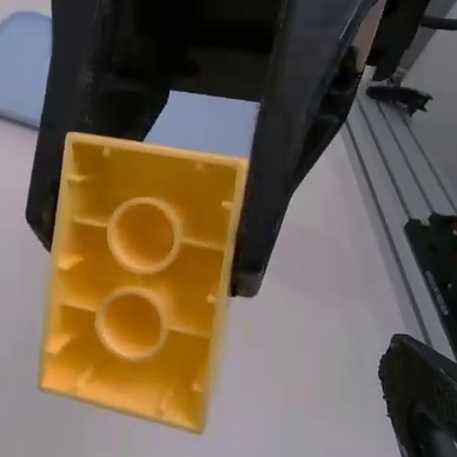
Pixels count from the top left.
1. How wide do my fingers need to spread to hold the block? Answer in inches.
around 1.2 in
2. What's the depth to the block? Answer in inches.
around 3.2 in
3. Give me the longest visible dimension of the block. Answer in inches.
around 1.8 in
